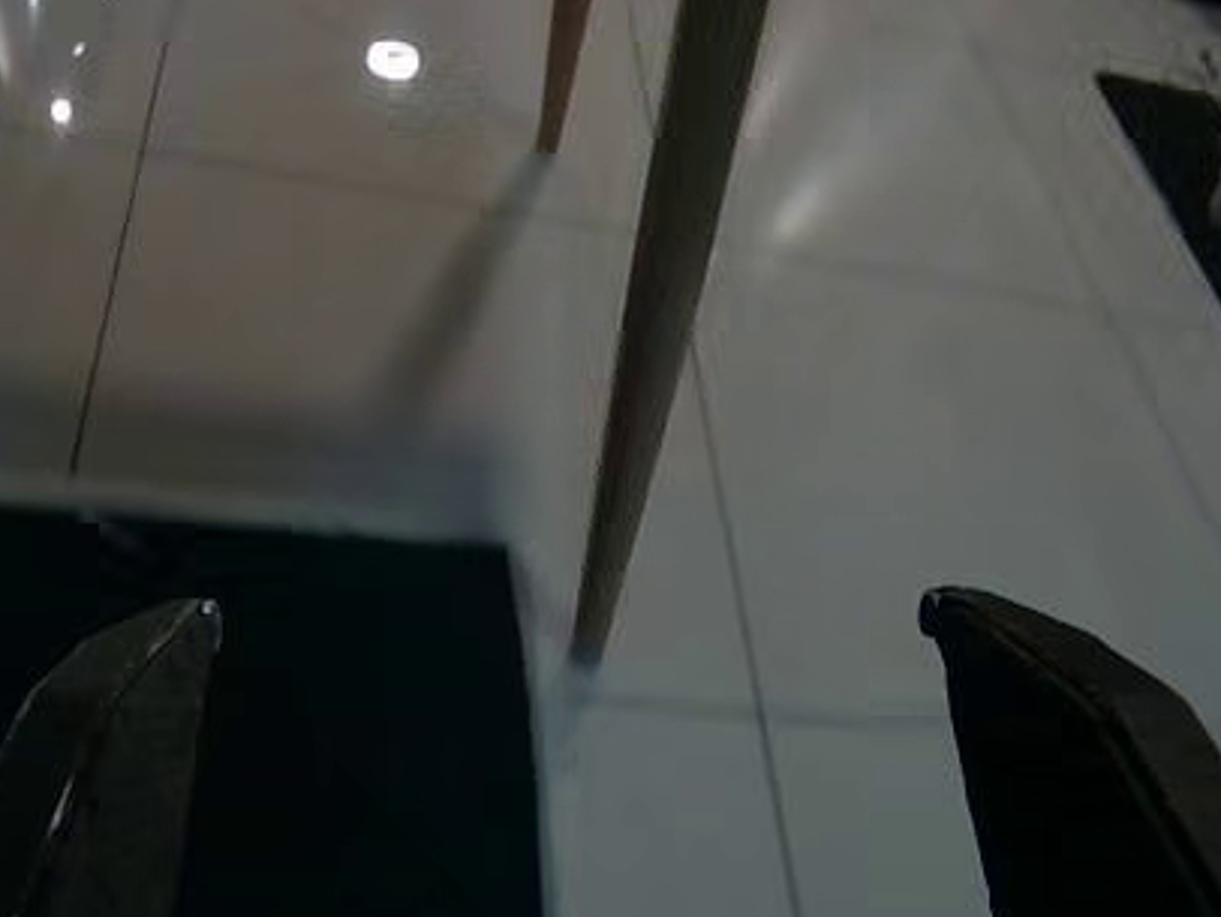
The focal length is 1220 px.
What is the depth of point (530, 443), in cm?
105.2
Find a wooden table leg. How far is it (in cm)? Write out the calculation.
Position in the image: (681, 266)
Endpoints: (642, 199), (719, 213)
Size in pixels = sqrt((719 - 642)**2 + (213 - 199)**2) = 78 px
Real size ~ 4.2 cm
Depth = focal length * real size / size in pixels = 1220 * 4.2 / 78 = 65.7 cm
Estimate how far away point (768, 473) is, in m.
1.101
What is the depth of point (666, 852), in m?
0.867
